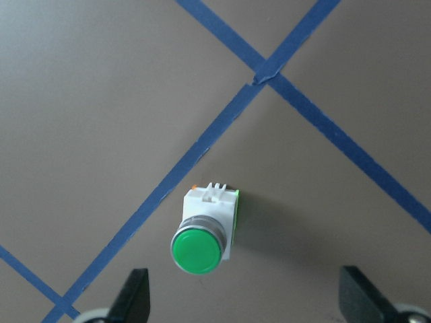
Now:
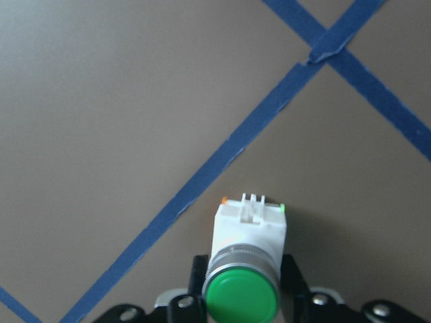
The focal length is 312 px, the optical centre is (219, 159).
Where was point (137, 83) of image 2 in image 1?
[128, 99]
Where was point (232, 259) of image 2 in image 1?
[191, 223]
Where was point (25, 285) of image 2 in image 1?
[40, 261]
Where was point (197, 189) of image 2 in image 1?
[175, 180]
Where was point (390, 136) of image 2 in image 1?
[316, 137]
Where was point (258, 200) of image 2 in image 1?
[220, 187]
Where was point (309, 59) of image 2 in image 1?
[254, 81]
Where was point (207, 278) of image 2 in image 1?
[174, 236]
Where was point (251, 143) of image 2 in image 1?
[214, 144]
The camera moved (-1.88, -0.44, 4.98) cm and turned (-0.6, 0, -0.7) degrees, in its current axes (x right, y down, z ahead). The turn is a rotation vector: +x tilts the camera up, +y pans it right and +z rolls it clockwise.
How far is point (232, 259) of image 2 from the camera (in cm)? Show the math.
Match in image 1: (191, 223)
Lens distortion: small
With the camera's turn undone = (191, 223) rotated by (0.6, 0, 0.7) degrees = (190, 219)
Shift in x = 190 - 232 = -42 px
Pixels from centre = 190 - 219 = -29 px
Depth = (focal length * move right - pixels from centre * move ahead) / shift = (312 * (-1.88) - (-29) * 4.98) / (-42) = (-586.56 - (-144.42)) / (-42) = -442.14 / (-42) = 10.5 cm
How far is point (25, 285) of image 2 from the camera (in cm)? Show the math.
Match in image 1: (40, 261)
Lens distortion: small
With the camera's turn undone = (40, 261) rotated by (0.6, 0, 0.7) degrees = (39, 255)
Shift in y = 255 - 285 = -30 px
Pixels from centre = 255 - 159 = 96 px
Depth = (focal length * move down - pixels from centre * move ahead) / shift = (312 * (-0.44) - 96 * 4.98) / (-30) = (-137.28 - 478.08) / (-30) = -615.36 / (-30) = 20.5 cm
